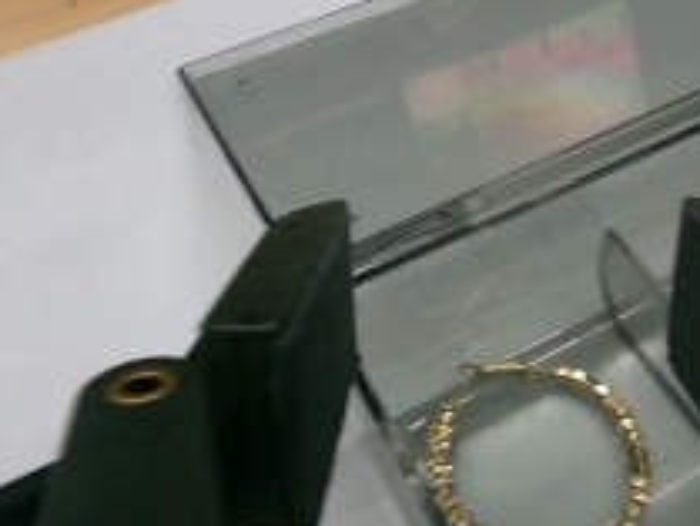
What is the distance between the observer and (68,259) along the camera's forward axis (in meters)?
0.20

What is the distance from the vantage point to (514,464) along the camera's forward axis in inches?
5.64

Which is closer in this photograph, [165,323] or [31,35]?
[165,323]

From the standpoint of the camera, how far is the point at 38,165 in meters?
0.22

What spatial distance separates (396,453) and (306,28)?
149mm

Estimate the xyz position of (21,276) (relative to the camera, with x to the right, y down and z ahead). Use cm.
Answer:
(-8.2, 0.4, 19.9)

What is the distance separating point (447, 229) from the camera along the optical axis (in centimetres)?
12.8

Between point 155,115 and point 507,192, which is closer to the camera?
point 507,192

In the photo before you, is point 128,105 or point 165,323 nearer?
point 165,323

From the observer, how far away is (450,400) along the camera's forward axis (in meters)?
0.15

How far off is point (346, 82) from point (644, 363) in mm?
122

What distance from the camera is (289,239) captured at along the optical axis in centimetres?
9.8

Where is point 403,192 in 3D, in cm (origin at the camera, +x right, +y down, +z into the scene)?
(1.5, -1.8, 19.3)

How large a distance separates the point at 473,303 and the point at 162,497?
0.09m

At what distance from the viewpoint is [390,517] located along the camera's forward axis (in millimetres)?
144

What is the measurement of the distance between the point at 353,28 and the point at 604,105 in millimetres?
85

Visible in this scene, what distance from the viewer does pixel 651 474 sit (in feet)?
0.44
